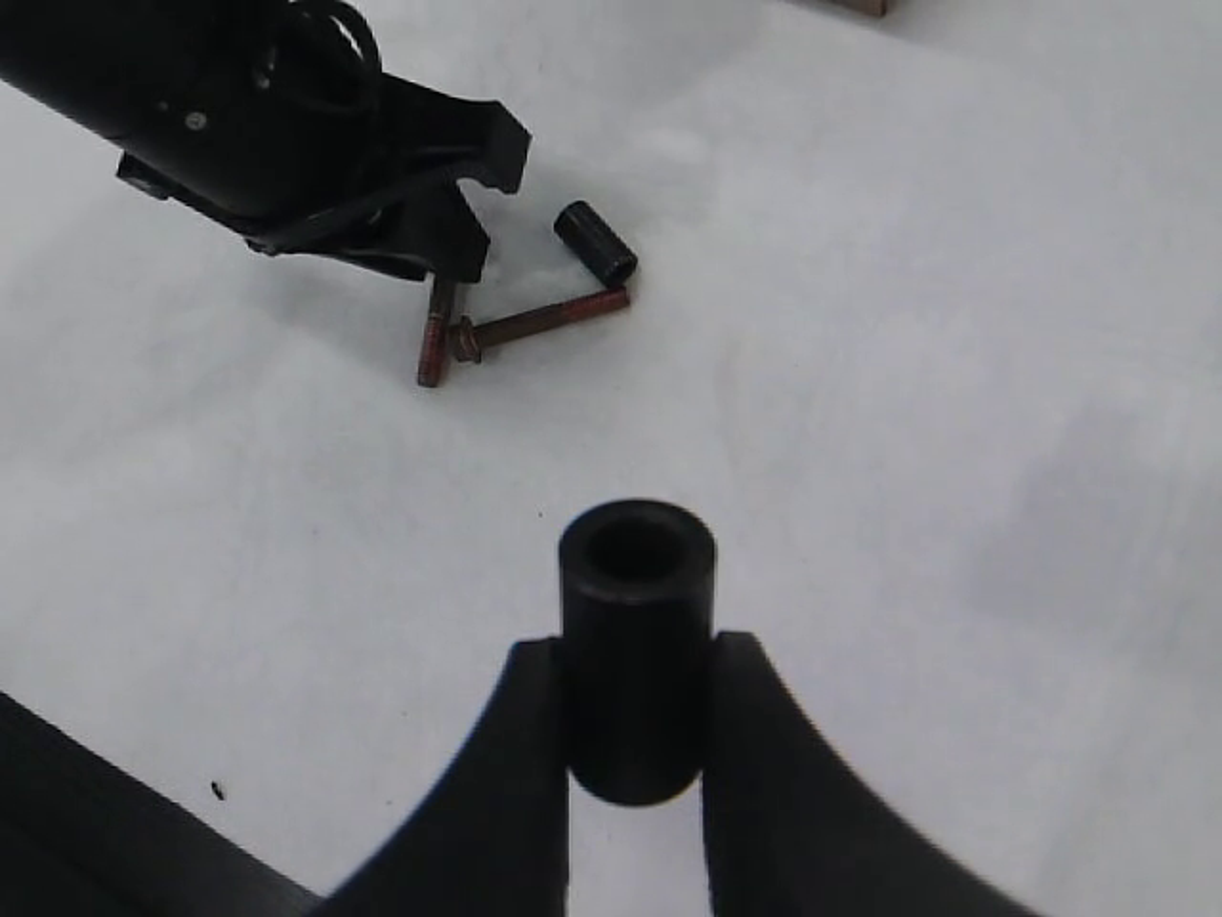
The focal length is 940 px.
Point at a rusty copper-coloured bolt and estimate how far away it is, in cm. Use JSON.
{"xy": [468, 339], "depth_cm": 37.8}
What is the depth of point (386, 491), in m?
0.385
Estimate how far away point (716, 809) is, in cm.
9.1
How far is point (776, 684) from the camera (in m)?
0.103
